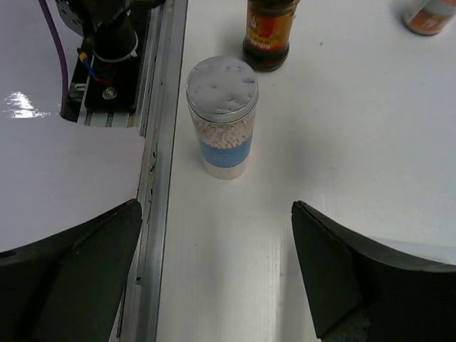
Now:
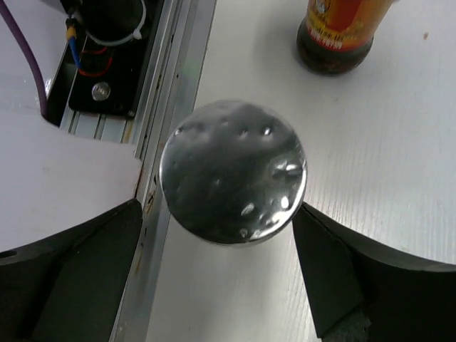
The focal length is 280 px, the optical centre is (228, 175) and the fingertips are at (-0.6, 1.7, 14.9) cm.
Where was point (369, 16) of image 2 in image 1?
[281, 27]
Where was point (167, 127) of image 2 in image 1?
[159, 118]
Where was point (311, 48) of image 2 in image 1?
[252, 51]
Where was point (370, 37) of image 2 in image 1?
[286, 40]
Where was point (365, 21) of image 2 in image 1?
[280, 30]
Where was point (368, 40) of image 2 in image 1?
[285, 42]
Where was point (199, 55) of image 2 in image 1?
[176, 68]
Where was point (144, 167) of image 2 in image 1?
[146, 145]
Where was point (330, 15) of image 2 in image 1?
[259, 28]
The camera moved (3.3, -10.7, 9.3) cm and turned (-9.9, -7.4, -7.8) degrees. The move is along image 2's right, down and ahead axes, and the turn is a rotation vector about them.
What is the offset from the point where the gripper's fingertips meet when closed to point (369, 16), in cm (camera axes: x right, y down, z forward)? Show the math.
Match in image 1: (281, 27)
Lens distortion: small
Corrected for the turn = (281, 27) rotated by (9.9, 7.4, 7.8) degrees = (355, -37)
Parallax in y = -37 − 16 = -53 px
Pixels from centre = -37 − 175 = -212 px
Depth = (focal length × move down − pixels from centre × move ahead) / parallax = (280 × (-10.7) − (-212) × 9.3) / (-53) = (-2996 − (-1971.6)) / (-53) = -1024.4 / (-53) = 19.3 cm
Right of the camera ≈ 9.8 cm
Down from the camera ≈ -11.1 cm
Offset = (right, down, depth) − fingertips = (9.8, -11.1, 19.3) − (-0.6, 1.7, 14.9) = (10.4, -12.8, 4.4) cm
Between the fingers? no
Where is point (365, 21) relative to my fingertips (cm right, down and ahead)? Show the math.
Match in image 1: (280, 30)
Lens distortion: small
Corrected for the turn = (280, 30) rotated by (9.9, 7.4, 7.8) degrees = (353, -33)
Parallax in y = -33 − 21 = -54 px
Pixels from centre = -33 − 175 = -208 px
Depth = (focal length × move down − pixels from centre × move ahead) / parallax = (280 × (-10.7) − (-208) × 9.3) / (-54) = (-2996 − (-1934.4)) / (-54) = -1061.6 / (-54) = 19.7 cm
Right of the camera ≈ 9.8 cm
Down from the camera ≈ -10.9 cm
Offset = (right, down, depth) − fingertips = (9.8, -10.9, 19.7) − (-0.6, 1.7, 14.9) = (10.4, -12.6, 4.8) cm
Between the fingers? no
